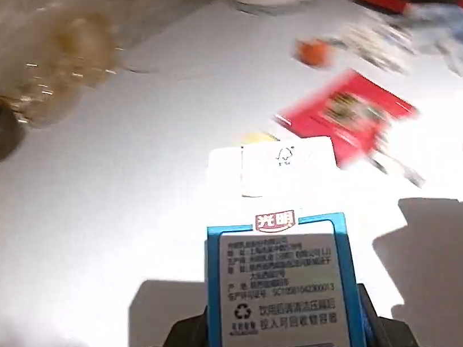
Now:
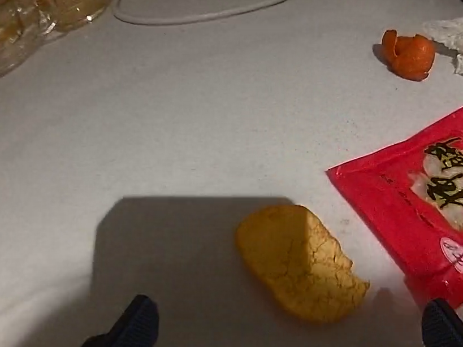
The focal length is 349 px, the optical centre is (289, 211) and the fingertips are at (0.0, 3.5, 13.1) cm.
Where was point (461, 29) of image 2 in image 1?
[346, 26]
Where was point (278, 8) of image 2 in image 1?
[230, 44]
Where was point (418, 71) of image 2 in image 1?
[323, 62]
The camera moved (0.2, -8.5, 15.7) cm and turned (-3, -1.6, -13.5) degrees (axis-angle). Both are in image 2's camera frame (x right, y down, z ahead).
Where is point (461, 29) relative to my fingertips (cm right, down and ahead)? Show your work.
In image 1: (346, 26)
Lens distortion: too large to triangulate
Estimated depth ≈ 22.2 cm
Right of the camera ≈ 13.5 cm
Down from the camera ≈ -14.4 cm
From the fingertips = (right, down, depth) - fingertips = (13.5, -14.4, 22.2) - (0.0, 3.5, 13.1) = (13.5, -17.9, 9.1) cm
Between the fingers? no
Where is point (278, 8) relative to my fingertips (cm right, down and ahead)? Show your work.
In image 1: (230, 44)
Lens distortion: too large to triangulate
Estimated depth ≈ 26.7 cm
Right of the camera ≈ -1.0 cm
Down from the camera ≈ -17.7 cm
From the fingertips = (right, down, depth) - fingertips = (-1.0, -17.7, 26.7) - (0.0, 3.5, 13.1) = (-1.0, -21.2, 13.6) cm
Between the fingers? no
